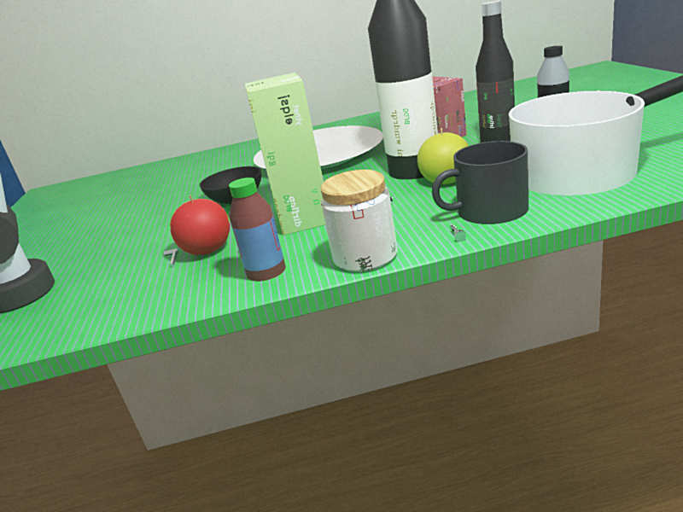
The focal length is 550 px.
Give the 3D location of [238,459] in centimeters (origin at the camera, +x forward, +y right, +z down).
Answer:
(155.7, -29.3, 58.0)

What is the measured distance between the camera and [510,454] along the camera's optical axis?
1.406 metres

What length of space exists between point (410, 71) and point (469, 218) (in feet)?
0.831

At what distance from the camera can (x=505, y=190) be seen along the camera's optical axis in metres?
0.672

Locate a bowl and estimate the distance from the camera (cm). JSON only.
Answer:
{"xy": [224, 181], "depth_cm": 98.4}

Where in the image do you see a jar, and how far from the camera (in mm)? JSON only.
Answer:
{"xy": [359, 220], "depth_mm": 609}

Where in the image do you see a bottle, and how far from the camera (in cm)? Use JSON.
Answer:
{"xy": [255, 232], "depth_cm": 64.0}

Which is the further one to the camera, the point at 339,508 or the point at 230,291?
the point at 339,508

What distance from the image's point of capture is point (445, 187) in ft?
2.727

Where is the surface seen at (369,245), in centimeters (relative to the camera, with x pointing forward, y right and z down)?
(62.4, 3.2, -1.2)

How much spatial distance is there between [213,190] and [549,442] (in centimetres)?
108.7

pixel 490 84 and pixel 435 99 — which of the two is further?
pixel 435 99

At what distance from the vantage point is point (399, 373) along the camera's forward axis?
169.8cm

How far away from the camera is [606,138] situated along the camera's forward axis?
2.250 feet

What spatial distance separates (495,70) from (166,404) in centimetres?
127.7

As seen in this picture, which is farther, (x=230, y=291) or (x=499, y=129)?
(x=499, y=129)

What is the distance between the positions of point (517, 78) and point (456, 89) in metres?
0.458

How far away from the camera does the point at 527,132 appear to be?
2.386ft

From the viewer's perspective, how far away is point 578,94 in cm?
81.5

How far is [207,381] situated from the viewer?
1.586 m
